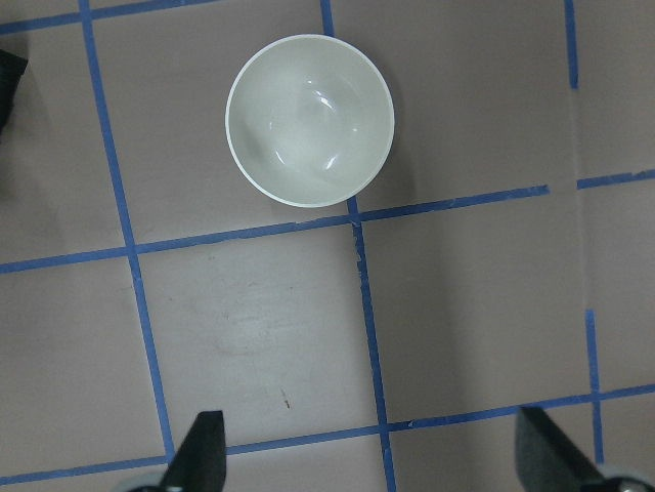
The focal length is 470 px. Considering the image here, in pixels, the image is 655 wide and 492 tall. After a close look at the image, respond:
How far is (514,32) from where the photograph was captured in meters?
0.48

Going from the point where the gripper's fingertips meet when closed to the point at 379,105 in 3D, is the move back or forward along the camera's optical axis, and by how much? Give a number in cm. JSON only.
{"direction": "forward", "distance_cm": 28.3}

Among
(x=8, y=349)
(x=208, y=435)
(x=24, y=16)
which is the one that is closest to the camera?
(x=208, y=435)

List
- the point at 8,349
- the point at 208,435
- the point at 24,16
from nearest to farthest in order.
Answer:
the point at 208,435 < the point at 24,16 < the point at 8,349

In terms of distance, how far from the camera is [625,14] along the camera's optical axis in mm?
483

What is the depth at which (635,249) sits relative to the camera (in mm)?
514

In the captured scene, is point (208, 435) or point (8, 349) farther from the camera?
point (8, 349)

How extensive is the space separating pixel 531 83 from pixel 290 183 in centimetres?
27.0

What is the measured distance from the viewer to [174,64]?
48.1cm

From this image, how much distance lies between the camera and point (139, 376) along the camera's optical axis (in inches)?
20.51

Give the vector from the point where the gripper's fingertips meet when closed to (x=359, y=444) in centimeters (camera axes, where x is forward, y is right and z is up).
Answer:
(37.5, 2.1, -16.4)

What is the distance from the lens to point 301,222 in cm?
50.5

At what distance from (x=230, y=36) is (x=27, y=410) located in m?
0.46

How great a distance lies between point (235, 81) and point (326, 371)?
0.31 m

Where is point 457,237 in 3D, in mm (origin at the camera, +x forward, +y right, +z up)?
(508, 137, 11)

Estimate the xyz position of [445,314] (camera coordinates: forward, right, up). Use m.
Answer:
(0.519, 0.126, -0.072)

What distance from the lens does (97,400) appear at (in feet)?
1.72

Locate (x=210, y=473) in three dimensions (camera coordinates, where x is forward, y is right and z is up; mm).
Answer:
(129, -33, -61)

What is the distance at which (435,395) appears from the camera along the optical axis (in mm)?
530

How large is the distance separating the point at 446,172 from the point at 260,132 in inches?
7.79

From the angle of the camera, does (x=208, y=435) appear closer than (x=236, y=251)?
Yes

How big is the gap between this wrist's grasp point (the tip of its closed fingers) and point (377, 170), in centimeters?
30.1

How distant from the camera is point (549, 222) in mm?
508

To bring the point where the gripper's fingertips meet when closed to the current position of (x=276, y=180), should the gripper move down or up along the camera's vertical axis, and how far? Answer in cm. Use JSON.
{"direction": "up", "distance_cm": 12.4}

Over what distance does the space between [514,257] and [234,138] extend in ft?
1.04

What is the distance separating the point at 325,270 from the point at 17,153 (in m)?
0.34

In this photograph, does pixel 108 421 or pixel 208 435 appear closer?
pixel 208 435
